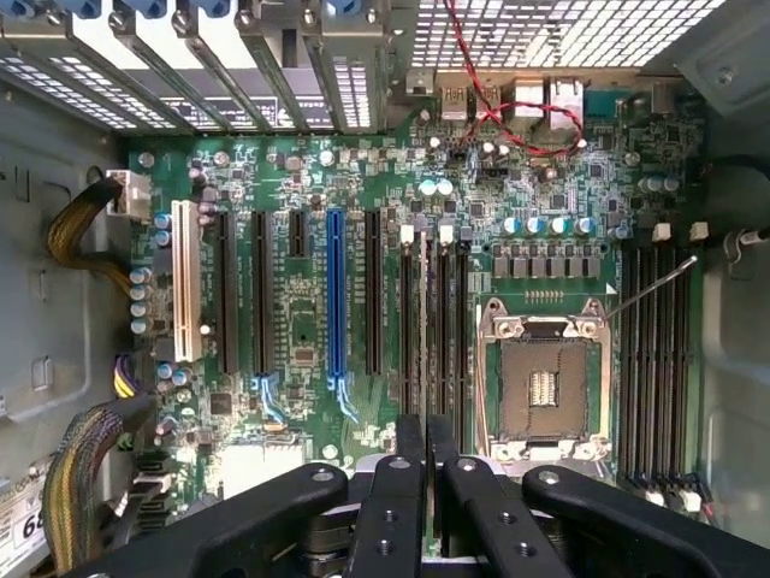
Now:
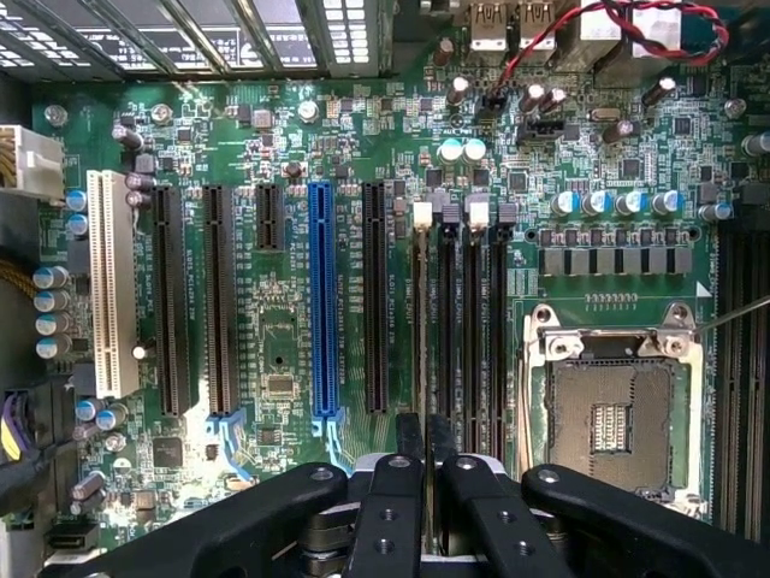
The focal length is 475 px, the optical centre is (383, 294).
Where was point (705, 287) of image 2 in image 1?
[612, 287]
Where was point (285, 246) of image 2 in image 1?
[309, 254]
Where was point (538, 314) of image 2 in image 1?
[491, 305]
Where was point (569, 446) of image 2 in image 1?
[513, 401]
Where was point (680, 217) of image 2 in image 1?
[594, 236]
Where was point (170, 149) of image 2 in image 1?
[226, 184]
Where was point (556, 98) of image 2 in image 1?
[502, 152]
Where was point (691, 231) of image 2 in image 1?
[602, 247]
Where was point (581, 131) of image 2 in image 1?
[522, 174]
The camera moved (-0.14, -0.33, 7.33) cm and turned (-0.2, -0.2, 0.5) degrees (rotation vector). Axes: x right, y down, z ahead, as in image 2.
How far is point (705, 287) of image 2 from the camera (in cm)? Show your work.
In image 1: (612, 287)
Lens distortion: small
With the camera's turn undone = (612, 287) rotated by (0.2, 0.2, -0.5) degrees = (614, 283)
Parallax in x = 614 − 705 = -91 px
Pixels from centre = 614 − 383 = 231 px
Depth = (focal length × move right − pixels from centre × move ahead) / parallax = (475 × (-0.14) − 231 × 7.33) / (-91) = (-66.5 − 1693.23) / (-91) = -1759.73 / (-91) = 19.3 cm
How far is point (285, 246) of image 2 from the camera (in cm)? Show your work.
In image 1: (309, 254)
Lens distortion: small
With the camera's turn undone = (309, 254) rotated by (0.2, 0.2, -0.5) degrees = (310, 253)
Parallax in x = 310 − 285 = 25 px
Pixels from centre = 310 − 383 = -73 px
Depth = (focal length × move right − pixels from centre × move ahead) / parallax = (475 × (-0.14) − (-73) × 7.33) / 25 = (-66.5 − (-535.09)) / 25 = 468.59 / 25 = 18.7 cm
